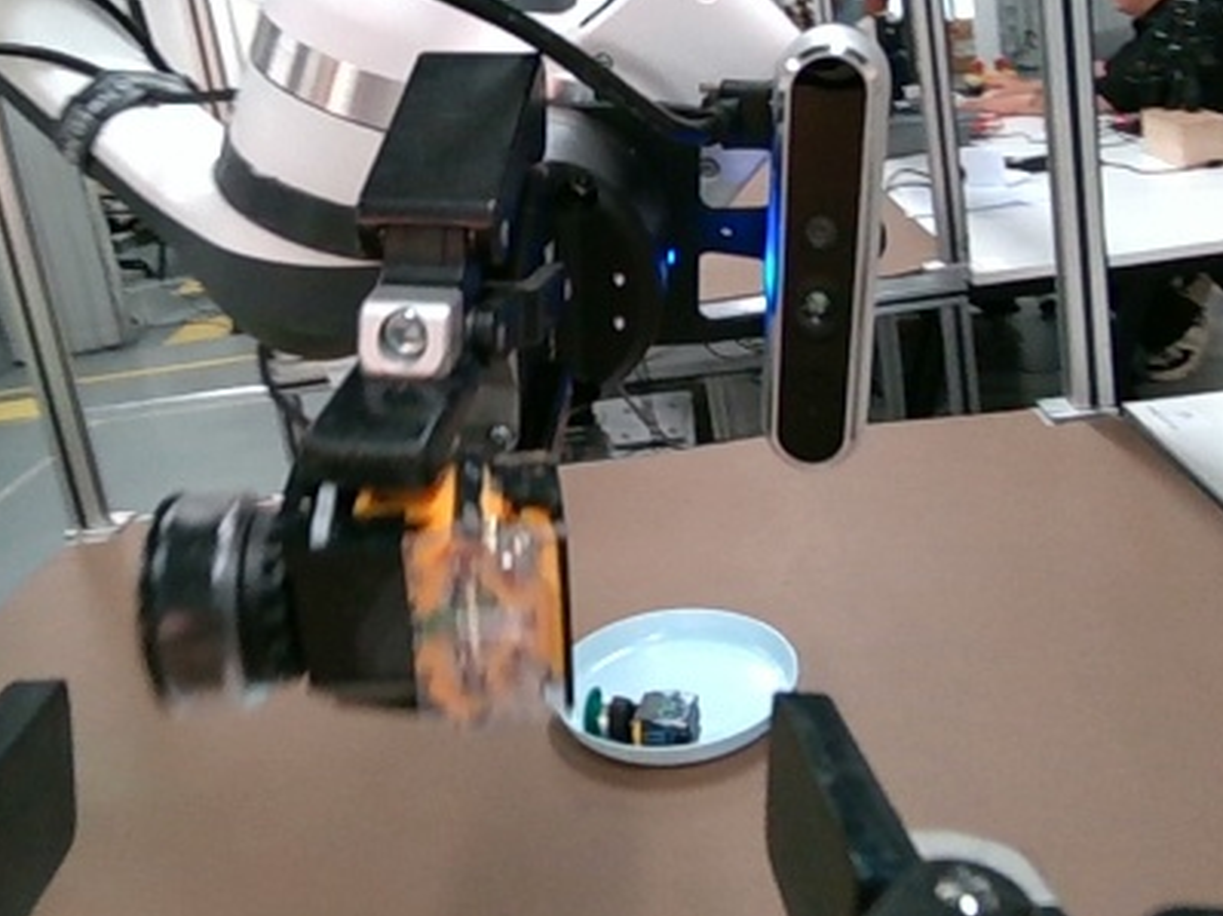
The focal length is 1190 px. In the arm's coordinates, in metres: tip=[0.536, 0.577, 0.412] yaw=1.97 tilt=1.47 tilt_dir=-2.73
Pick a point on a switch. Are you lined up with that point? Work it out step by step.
Switch: at (427, 598)
Where the gripper would land, going straight down: below the image
Error right in the image: about -0.011 m
Error up in the image: about 0.094 m
Image right, in the arm's axes = (cos(yaw), sin(yaw)) = (cos(1.97), sin(1.97)) = (-0.389, 0.921)
Image up, in the arm's axes = (-sin(yaw), cos(yaw)) = (-0.921, -0.389)
Move = error right * image right + error up * image up = -0.011 * (-0.389, 0.921) + 0.094 * (-0.921, -0.389) = (-0.082, -0.047) m
Target = tip + move = (0.536, 0.577) + (-0.082, -0.047) = (0.454, 0.530) m
Length of the move = sqrt((-0.082)^2 + (-0.047)^2) = 0.095 m
Lined up (within 0.02 m)? 0.095 >= 0.02, so no
